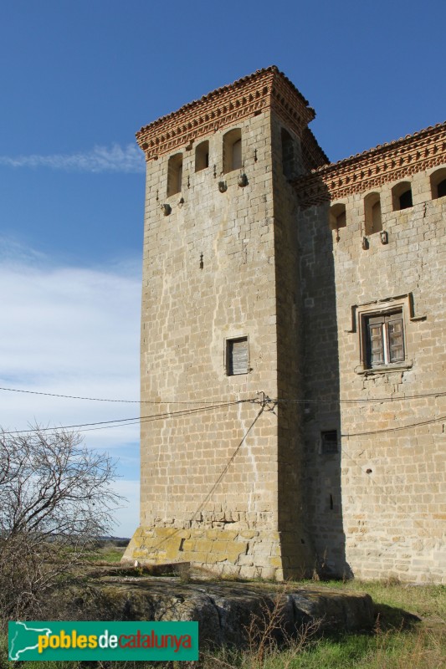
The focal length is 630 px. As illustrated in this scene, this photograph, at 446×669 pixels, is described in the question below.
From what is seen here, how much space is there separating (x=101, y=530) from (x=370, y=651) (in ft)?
11.4

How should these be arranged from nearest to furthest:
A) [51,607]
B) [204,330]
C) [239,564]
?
[51,607], [239,564], [204,330]

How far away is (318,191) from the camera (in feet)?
52.2

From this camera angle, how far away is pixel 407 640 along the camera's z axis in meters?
7.63

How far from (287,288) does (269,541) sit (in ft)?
19.2

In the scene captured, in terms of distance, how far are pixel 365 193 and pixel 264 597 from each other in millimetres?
10398

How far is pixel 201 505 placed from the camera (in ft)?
47.8

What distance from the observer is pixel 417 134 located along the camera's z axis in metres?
14.0

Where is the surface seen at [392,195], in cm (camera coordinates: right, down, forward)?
(397, -326, 1467)

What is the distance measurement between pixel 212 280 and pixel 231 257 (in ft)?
2.46

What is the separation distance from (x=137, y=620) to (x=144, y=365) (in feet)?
33.1

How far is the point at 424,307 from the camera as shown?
44.3 feet

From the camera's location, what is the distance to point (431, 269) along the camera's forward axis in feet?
44.7

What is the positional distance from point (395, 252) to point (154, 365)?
669 cm

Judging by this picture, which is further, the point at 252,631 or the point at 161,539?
the point at 161,539

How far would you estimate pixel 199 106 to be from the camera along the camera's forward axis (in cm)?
1698

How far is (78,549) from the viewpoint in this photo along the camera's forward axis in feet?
24.7

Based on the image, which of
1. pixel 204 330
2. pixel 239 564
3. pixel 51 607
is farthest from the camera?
pixel 204 330

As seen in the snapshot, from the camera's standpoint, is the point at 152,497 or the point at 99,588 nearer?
the point at 99,588

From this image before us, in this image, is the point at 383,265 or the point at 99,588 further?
the point at 383,265

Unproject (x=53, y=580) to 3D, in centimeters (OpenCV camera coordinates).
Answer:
(-196, 284, 723)

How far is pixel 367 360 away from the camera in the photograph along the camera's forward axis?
1424cm

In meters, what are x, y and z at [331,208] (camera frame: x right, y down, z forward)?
(2.72, -3.15, 15.69)
